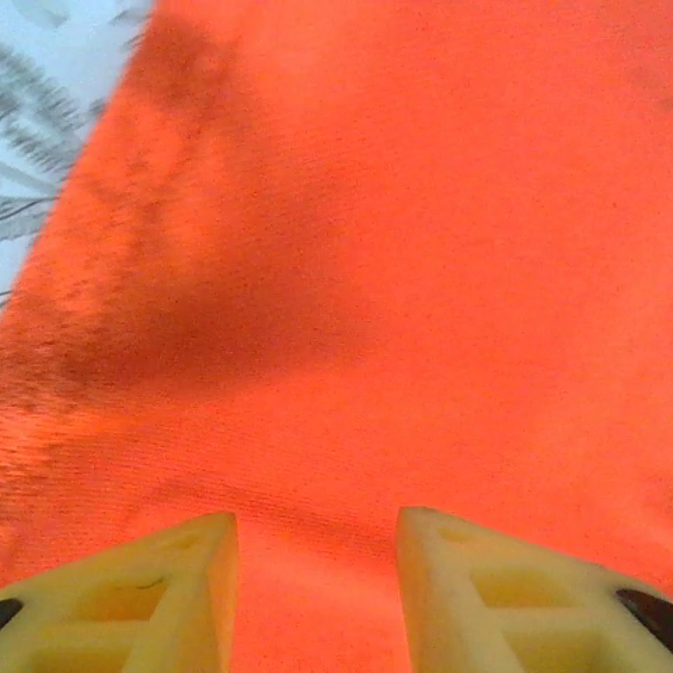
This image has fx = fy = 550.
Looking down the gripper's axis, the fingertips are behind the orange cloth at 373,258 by 2.7 in.
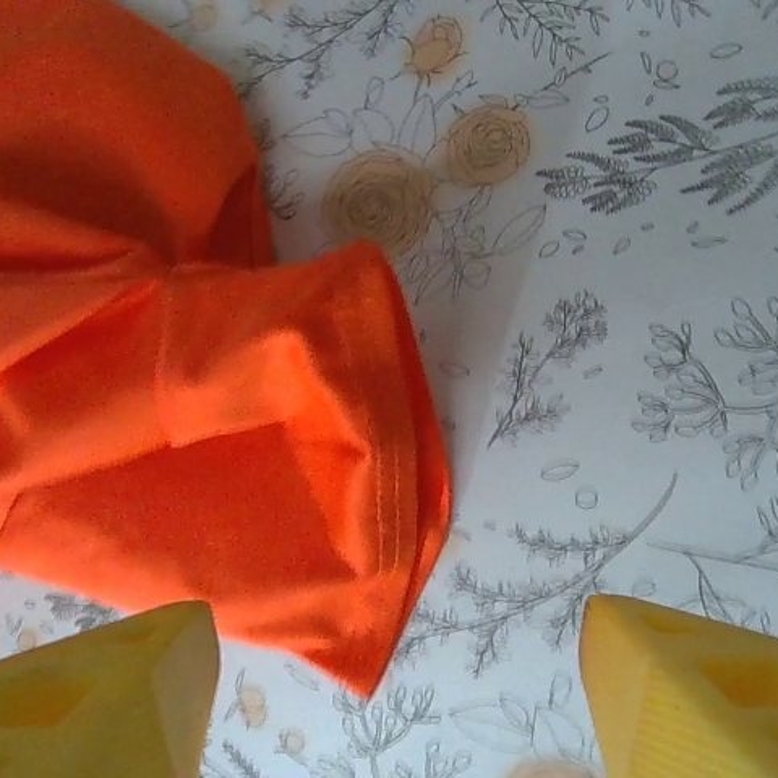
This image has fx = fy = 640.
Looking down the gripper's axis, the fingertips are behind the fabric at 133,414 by 2.8 in.
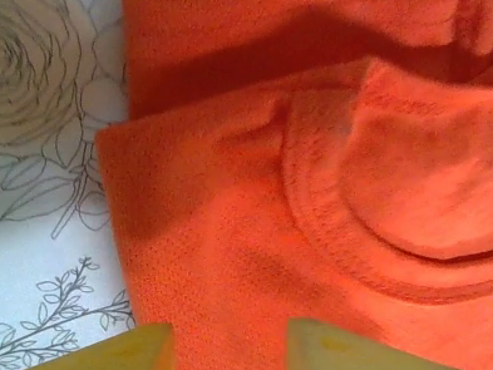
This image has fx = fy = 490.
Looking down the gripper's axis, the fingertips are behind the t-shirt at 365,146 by 1.9 in.
